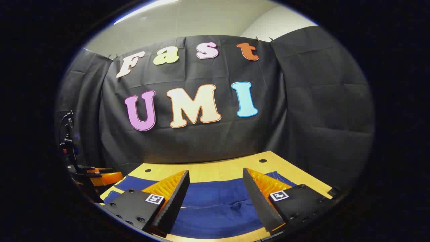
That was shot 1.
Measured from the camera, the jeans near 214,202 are 32.2 centimeters away.
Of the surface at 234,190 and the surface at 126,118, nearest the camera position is the surface at 234,190.
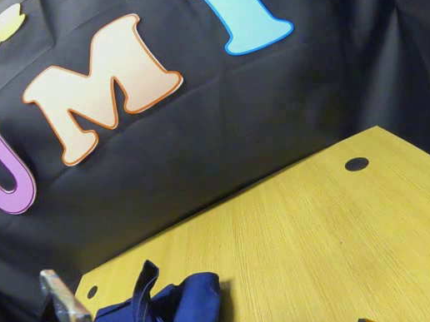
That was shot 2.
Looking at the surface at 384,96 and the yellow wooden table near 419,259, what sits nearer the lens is the yellow wooden table near 419,259.
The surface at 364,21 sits 58.9 centimeters from the camera.
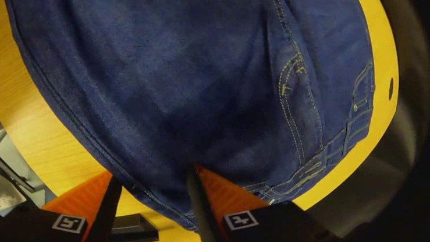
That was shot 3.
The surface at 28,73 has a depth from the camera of 7.2 centimeters.
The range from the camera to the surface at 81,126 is 9.7 centimeters.
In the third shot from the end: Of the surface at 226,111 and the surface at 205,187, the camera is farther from the surface at 226,111.
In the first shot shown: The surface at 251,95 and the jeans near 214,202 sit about 71.1 centimeters from each other.
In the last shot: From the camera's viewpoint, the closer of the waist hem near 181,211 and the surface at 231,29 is the surface at 231,29.
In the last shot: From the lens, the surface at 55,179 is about 11.2 centimeters away.
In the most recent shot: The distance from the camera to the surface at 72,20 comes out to 7.1 centimeters.
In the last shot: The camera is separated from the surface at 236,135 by 13.7 centimeters.
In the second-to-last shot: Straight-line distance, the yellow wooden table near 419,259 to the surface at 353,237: 12.6 centimeters.
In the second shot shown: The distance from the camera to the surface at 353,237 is 37.1 centimeters.
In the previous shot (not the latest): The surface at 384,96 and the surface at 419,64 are 20.2 centimeters apart.
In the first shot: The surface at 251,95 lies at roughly 67.1 centimeters from the camera.
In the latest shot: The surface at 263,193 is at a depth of 16.8 centimeters.
